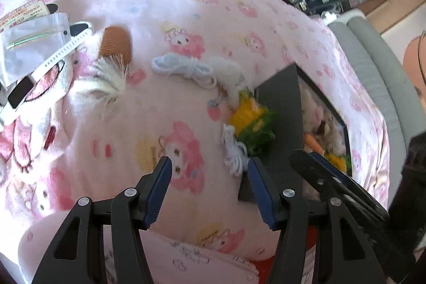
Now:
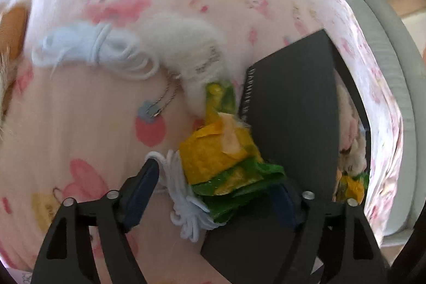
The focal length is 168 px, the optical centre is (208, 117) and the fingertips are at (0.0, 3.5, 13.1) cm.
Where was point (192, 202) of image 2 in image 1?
[238, 145]
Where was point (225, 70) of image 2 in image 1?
[247, 86]
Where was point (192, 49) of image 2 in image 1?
[232, 75]
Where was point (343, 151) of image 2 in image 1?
[316, 132]
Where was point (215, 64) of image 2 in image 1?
[242, 82]
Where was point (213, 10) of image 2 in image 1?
[235, 54]
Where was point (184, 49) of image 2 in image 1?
[229, 75]
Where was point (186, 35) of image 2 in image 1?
[229, 68]
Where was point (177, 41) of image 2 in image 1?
[225, 71]
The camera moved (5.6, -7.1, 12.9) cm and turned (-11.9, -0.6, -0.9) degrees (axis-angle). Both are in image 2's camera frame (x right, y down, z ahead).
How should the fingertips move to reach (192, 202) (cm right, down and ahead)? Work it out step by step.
In image 1: (238, 145)
Lens distortion: too large to triangulate
Estimated depth: about 11.3 cm
Right of the camera: about -1.2 cm
Down from the camera: about 6.3 cm
Offset = (right, down, depth) - fingertips = (-1.2, 6.3, 11.3) - (0.0, 3.5, 13.1) = (-1.2, 2.8, -1.8) cm
Between the fingers? no
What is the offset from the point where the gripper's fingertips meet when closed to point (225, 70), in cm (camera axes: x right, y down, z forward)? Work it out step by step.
In image 1: (247, 86)
Lens distortion: small
Without the rotation = (247, 86) rotated by (11.9, 0.6, 0.9) degrees = (252, 48)
Shift in x = 252 - 225 = 27 px
Pixels from centre = 252 - 208 = 44 px
Depth = (focal length * move right - pixels from centre * move ahead) / shift = (168 * 5.6 - 44 * 12.9) / 27 = (940.8 - 567.6) / 27 = 373.2 / 27 = 13.8 cm
Right of the camera = (x - centre x) * depth / focal length = (225 - 208) * 13.8 / 168 = 1.4 cm
Down from the camera = (y - centre y) * depth / focal length = (70 - 117) * 13.8 / 168 = -3.9 cm
Offset = (right, down, depth) - fingertips = (1.4, -3.9, 13.8) - (0.0, 3.5, 13.1) = (1.4, -7.4, 0.7) cm
Between the fingers? no
